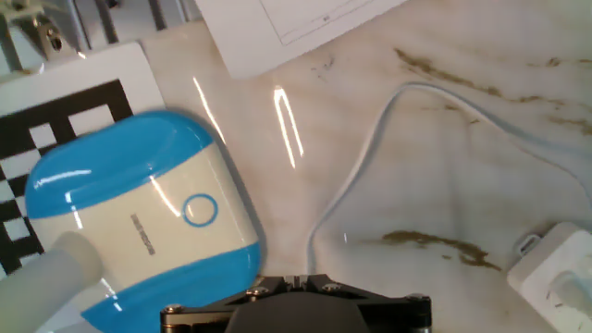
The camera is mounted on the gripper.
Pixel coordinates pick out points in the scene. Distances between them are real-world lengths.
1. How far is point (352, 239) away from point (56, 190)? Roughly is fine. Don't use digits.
Twenty-four centimetres
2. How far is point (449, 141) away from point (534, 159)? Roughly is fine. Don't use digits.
Seven centimetres
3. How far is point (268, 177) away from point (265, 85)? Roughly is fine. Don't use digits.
Seven centimetres
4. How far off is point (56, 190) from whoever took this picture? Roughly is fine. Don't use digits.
Thirty-two centimetres
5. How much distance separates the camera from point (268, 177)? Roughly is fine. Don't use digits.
Thirty-five centimetres
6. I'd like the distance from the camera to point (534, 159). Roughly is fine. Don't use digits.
Thirty-five centimetres
